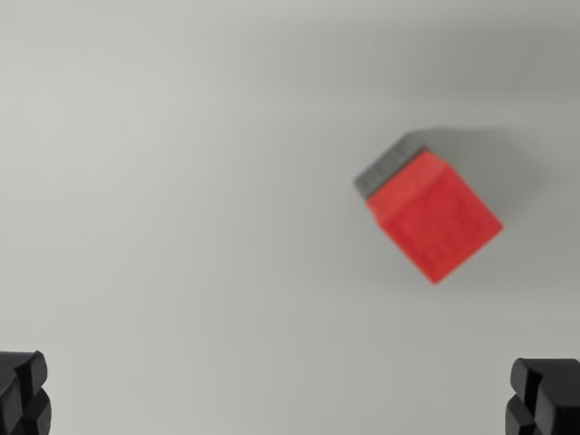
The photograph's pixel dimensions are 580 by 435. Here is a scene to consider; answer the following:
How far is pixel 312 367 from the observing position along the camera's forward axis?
1.588 feet

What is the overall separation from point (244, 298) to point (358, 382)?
0.120 meters

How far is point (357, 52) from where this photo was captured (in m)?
0.421

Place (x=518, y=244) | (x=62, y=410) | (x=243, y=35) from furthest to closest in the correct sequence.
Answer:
(x=62, y=410) > (x=518, y=244) > (x=243, y=35)

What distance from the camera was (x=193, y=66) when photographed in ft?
1.383

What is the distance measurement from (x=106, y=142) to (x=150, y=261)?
0.321ft

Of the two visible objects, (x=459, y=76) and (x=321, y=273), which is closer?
(x=459, y=76)

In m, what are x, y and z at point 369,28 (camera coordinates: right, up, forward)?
(0.057, 0.135, 0.417)

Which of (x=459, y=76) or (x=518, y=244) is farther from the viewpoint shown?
(x=518, y=244)

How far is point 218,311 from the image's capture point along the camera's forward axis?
0.470 m

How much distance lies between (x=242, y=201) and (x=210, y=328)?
0.109 metres

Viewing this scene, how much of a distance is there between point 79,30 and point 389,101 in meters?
0.227

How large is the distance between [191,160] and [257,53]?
93 millimetres

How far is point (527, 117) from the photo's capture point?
1.427 feet

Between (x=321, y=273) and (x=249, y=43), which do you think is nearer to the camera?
(x=249, y=43)

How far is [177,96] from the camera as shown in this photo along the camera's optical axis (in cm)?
42.7

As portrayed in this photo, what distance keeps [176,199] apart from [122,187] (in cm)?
4.2

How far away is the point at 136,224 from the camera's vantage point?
0.451m

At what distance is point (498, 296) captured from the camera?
47.0 cm

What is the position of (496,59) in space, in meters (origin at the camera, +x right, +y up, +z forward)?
(0.149, 0.115, 0.424)

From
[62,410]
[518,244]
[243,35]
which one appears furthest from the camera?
[62,410]

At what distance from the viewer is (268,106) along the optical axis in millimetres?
430

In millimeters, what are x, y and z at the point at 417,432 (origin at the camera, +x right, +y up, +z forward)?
(109, -183, 501)
